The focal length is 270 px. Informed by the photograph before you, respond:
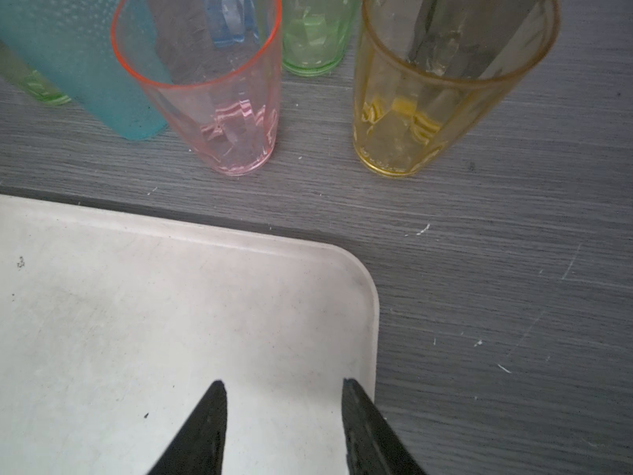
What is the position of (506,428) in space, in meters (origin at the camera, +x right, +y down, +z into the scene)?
(0.105, 0.099, 0.158)

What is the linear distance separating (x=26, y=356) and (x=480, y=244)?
1.019 feet

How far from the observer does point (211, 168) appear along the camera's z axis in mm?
196

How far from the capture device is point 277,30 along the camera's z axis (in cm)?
12.3

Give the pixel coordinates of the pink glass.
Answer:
(226, 123)

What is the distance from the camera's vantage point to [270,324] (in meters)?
0.169

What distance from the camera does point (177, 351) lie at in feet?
0.534

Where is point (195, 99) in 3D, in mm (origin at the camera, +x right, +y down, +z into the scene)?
(-57, -60, 120)

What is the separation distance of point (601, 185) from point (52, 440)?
39.0cm

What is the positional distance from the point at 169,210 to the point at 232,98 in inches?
4.12

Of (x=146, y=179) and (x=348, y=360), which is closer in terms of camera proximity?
(x=348, y=360)

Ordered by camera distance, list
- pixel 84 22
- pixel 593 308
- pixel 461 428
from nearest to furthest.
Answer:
pixel 84 22 < pixel 461 428 < pixel 593 308

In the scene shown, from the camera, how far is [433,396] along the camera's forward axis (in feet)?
0.530

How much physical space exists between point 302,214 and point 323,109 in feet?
0.287

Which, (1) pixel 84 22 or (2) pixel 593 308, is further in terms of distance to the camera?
(2) pixel 593 308

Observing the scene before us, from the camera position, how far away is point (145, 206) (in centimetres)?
19.2

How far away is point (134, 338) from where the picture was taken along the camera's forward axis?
164 millimetres

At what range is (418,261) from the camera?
0.185 m
